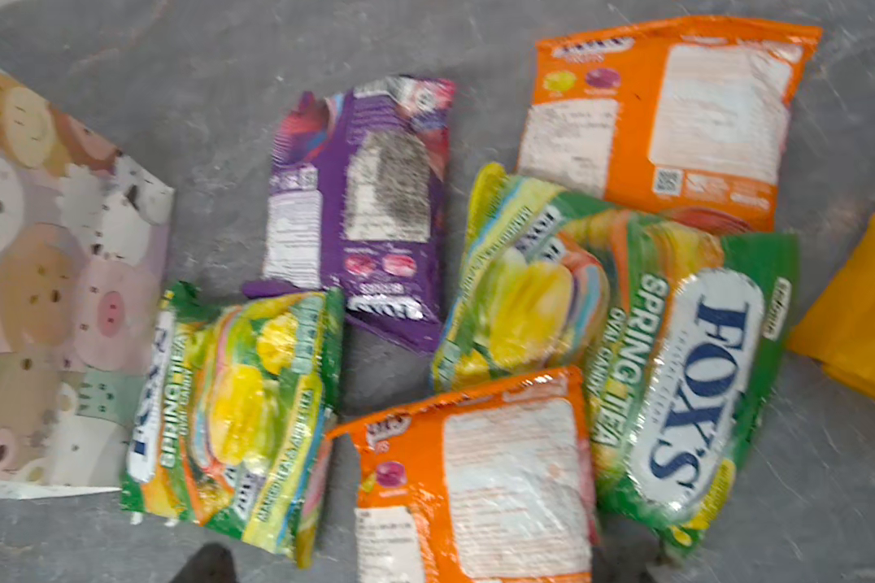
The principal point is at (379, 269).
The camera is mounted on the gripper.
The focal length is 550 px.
Question: Locate the purple glossy packet relative to the gripper fingertips. Express the answer as x, y, z in inches on the camera axes x forward, y left, z up.
Answer: 8.8, 1.0, 4.3

